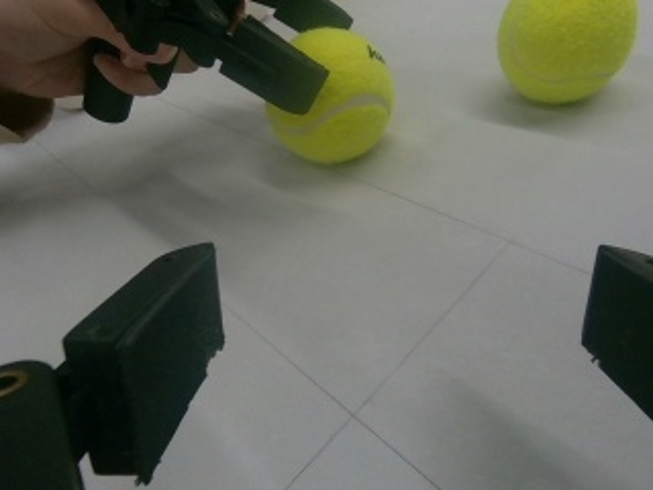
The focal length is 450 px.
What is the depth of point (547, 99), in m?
0.234
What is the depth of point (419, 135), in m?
0.250
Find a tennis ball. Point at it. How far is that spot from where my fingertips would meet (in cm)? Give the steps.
Where the fingertips would meet: at (395, 270), depth: about 11.2 cm
Tennis ball: at (329, 135), depth: about 21.2 cm
Ahead = object depth - fingertip depth = 21.2 - 11.2 = 10.0 cm
Right of the fingertips: about -2.4 cm
Down from the fingertips: about -5.9 cm
Straight-line distance = sqrt(ahead^2 + right^2 + down^2) = sqrt(10.0^2 + (-2.4)^2 + (-5.9)^2) = 11.9 cm
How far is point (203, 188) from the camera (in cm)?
25.1
